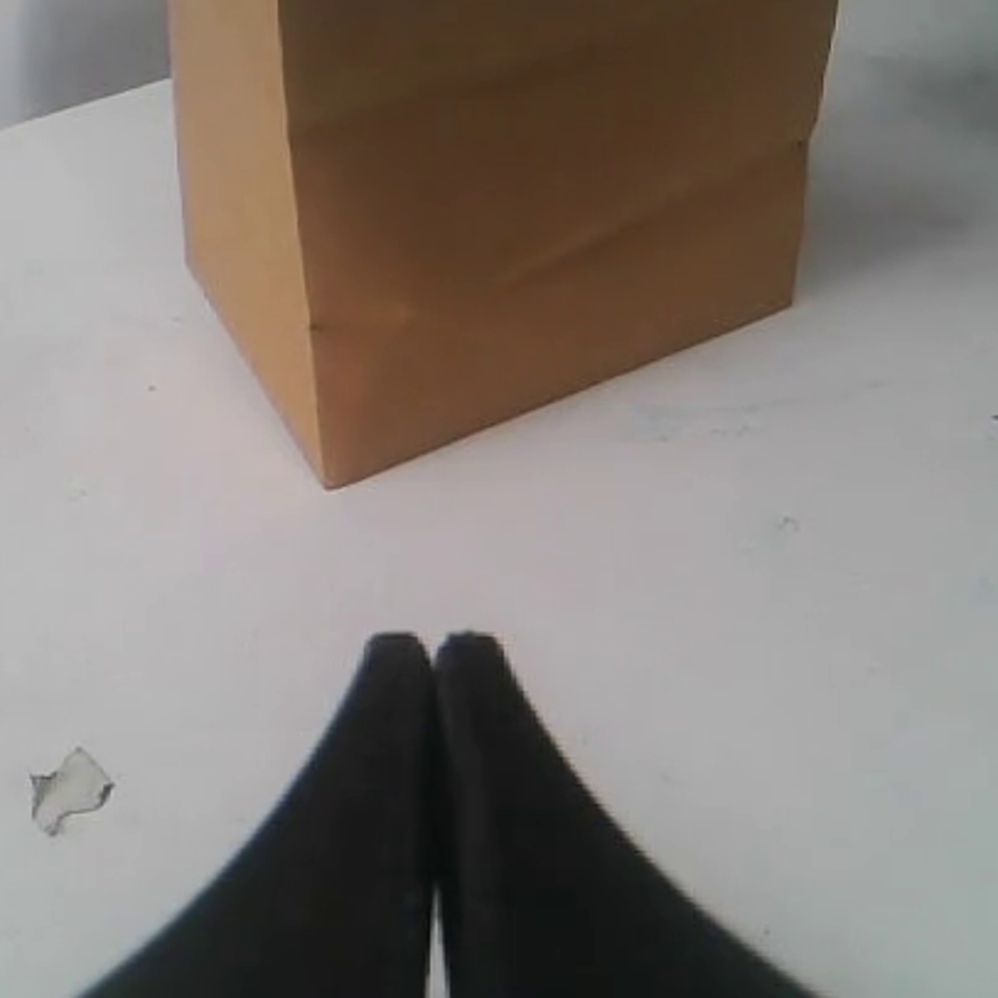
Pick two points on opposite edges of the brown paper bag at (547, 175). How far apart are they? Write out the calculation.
Actual size ≈ 24.0 cm
Opposite edges: (183, 175), (805, 175)
Size in pixels = 805 - 183 = 622 px
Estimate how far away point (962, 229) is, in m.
0.538
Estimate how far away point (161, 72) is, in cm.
83.4
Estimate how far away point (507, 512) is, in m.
0.404
